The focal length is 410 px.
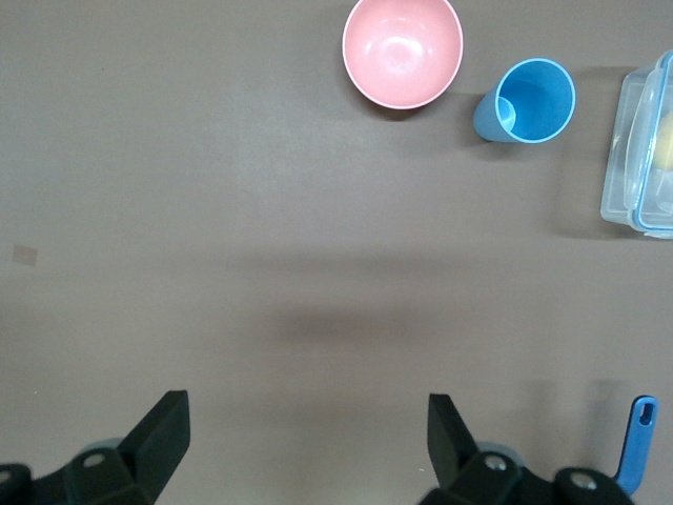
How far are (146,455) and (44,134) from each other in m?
0.540

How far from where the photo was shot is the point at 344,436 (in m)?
0.581

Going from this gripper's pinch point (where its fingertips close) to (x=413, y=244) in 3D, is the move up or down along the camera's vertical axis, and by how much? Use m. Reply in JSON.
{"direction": "up", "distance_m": 0.072}

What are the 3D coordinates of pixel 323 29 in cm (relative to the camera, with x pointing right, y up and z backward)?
(-1.9, 27.3, -49.3)

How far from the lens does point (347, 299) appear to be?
54.8 cm

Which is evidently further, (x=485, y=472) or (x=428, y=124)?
(x=428, y=124)

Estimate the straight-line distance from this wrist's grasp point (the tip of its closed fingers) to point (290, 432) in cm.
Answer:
46.2

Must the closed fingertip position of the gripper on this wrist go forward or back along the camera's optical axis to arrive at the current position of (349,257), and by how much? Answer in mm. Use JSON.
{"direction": "forward", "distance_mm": 375}

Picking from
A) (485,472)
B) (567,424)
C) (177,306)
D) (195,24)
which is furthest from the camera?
(567,424)

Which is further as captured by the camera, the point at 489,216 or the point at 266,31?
the point at 489,216

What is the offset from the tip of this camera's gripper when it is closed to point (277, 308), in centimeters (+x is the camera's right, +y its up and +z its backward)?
(-7.3, -1.4, -38.4)

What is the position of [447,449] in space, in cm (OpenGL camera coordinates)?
(3.2, -5.8, -12.0)

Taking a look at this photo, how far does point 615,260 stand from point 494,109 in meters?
0.297

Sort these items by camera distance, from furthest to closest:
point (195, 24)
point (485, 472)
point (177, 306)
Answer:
point (177, 306) > point (195, 24) > point (485, 472)

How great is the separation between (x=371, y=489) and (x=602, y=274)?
0.449 meters

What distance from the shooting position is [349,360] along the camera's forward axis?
0.562 metres

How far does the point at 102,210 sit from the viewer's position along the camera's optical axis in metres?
0.521

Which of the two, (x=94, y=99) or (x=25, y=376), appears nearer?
(x=94, y=99)

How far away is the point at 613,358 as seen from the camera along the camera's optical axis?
0.571 metres

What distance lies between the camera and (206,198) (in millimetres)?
522

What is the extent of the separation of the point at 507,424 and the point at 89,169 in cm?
66.6

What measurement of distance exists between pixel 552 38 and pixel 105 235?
2.033 feet

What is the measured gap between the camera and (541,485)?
10.3 cm

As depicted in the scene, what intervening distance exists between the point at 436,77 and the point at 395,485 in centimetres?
56.3

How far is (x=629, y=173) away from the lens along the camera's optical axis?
0.483 meters

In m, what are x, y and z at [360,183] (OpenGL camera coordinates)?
(0.027, 0.091, -0.524)

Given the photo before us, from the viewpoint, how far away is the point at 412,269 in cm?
54.4
